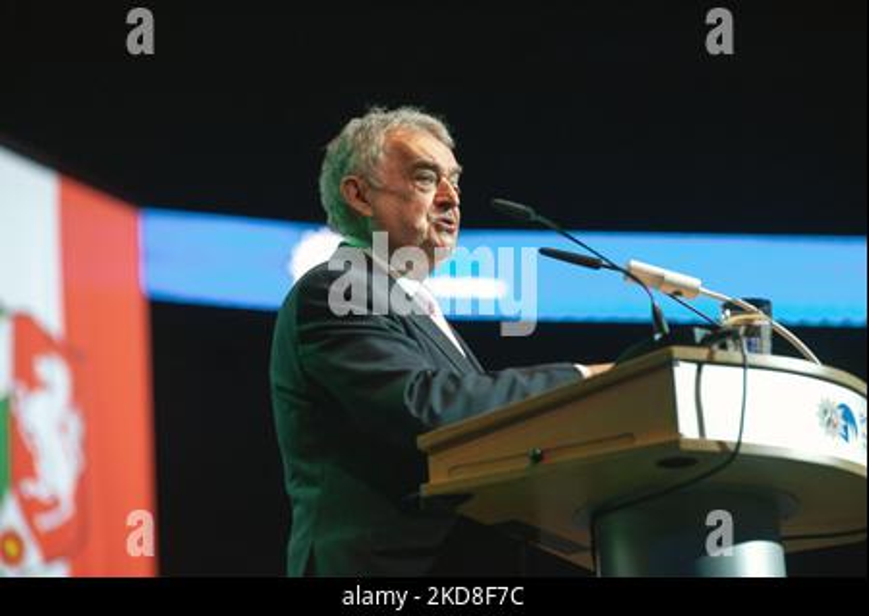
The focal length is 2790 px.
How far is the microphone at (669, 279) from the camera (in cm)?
423.4
